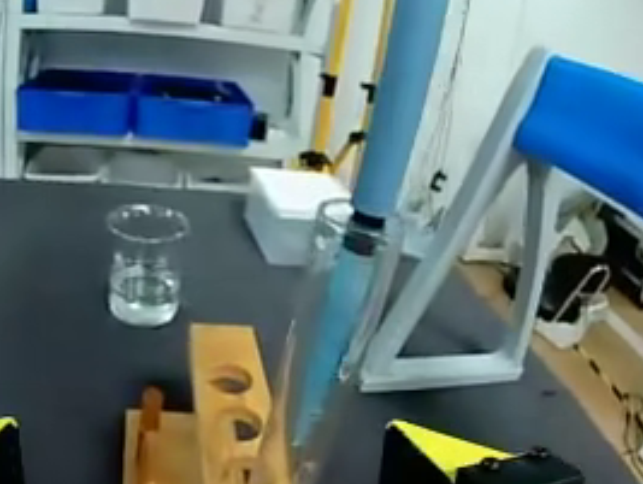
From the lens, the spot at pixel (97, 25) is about 1497 millimetres away.
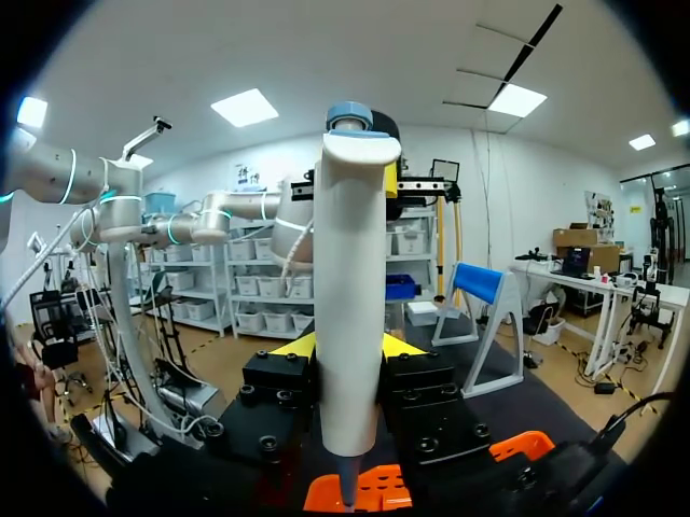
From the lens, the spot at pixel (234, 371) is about 1684 millimetres away.
